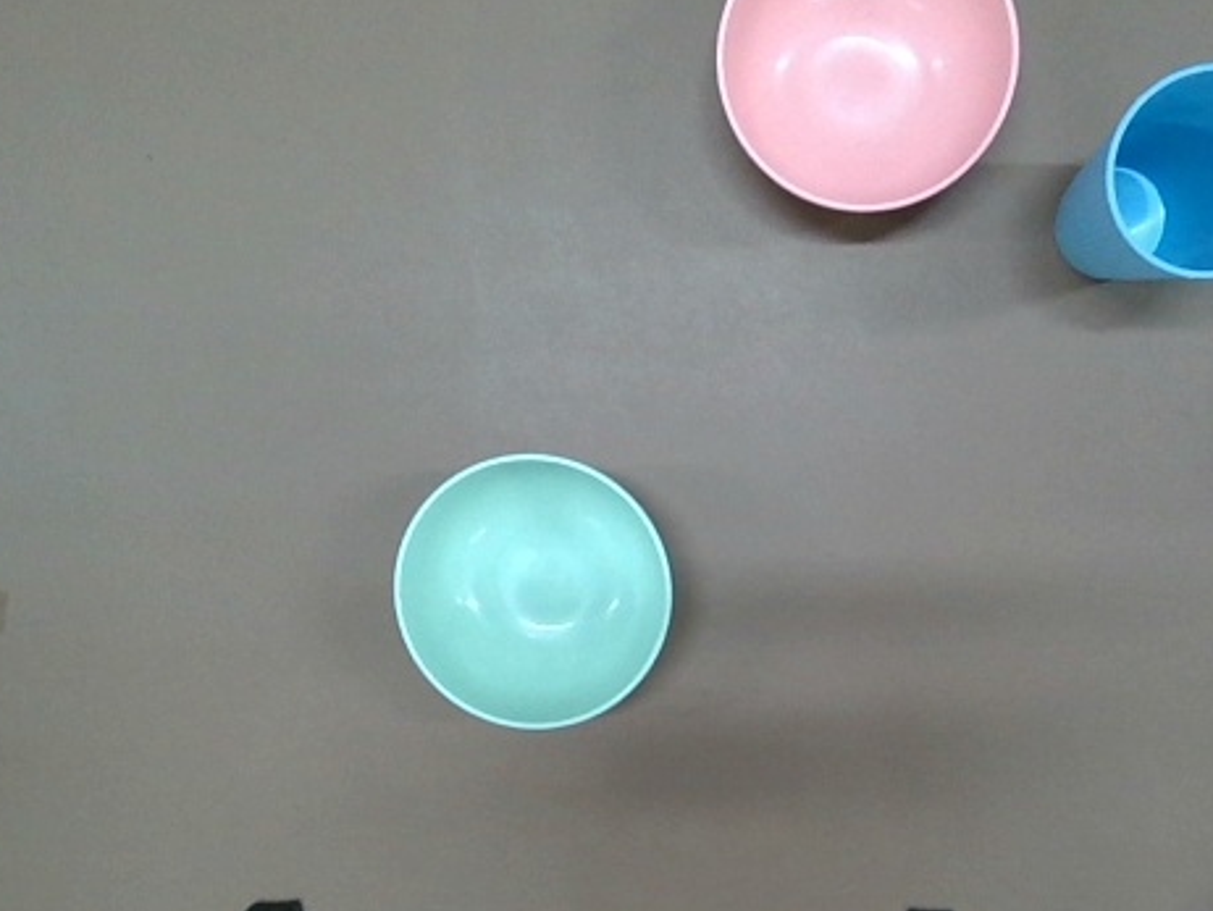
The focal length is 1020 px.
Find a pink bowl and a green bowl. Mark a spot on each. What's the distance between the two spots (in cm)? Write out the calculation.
Pink bowl: at (870, 38), depth: about 48.7 cm
Green bowl: at (531, 568), depth: about 53.3 cm
Offset in the image plane: about 30.7 cm
Depth offset = 53.3 - 48.7 = 4.6 cm
Straight-line distance = sqrt(offset in the image plane^2 + depth offset^2) = sqrt(30.7^2 + 4.6^2) = 31.0 cm
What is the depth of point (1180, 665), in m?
0.540
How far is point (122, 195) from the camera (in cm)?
52.1
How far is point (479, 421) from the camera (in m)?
0.534
